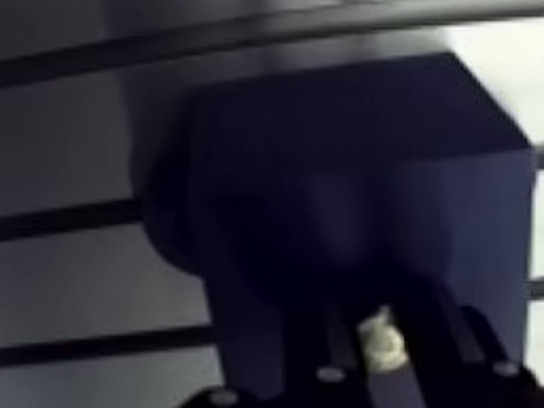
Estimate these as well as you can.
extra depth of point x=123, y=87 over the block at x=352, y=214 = 54 mm.
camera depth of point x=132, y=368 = 276 mm.
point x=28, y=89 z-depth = 228 mm.
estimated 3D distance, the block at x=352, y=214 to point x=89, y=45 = 100 mm.
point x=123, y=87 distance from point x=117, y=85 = 2 mm.
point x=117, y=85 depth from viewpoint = 228 mm.
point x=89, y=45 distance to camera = 228 mm.
